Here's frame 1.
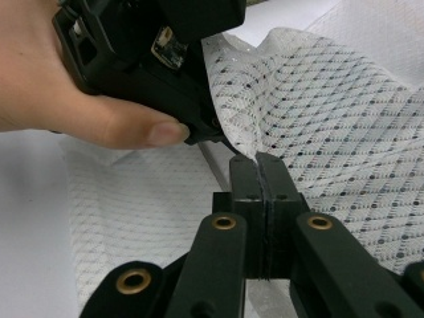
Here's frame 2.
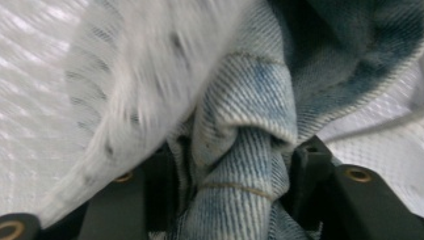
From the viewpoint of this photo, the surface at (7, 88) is 18.4cm away.
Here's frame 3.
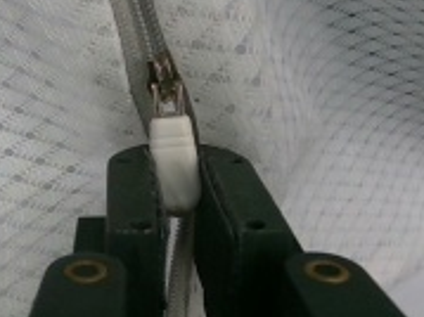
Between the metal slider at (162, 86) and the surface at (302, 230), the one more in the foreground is the metal slider at (162, 86).
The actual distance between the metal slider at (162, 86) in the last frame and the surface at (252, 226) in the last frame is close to 3.7cm.
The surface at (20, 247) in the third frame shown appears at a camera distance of 13.7cm.
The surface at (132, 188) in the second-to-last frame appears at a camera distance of 6.6cm.
